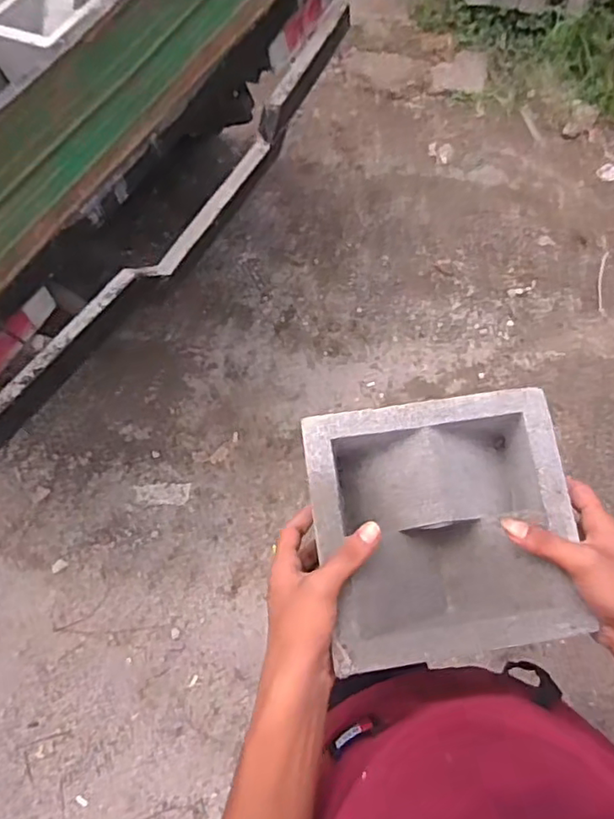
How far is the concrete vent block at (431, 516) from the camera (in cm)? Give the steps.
Edges: (316, 550), (574, 510)
True span: about 21.3 cm
Span in pixels = sqrt((574 - 316)^2 + (550 - 510)^2) = 261 px
Focal length: about 590 px
Depth = focal length * true span / span in pixels = 590 * 21.3 / 261 = 48.1 cm
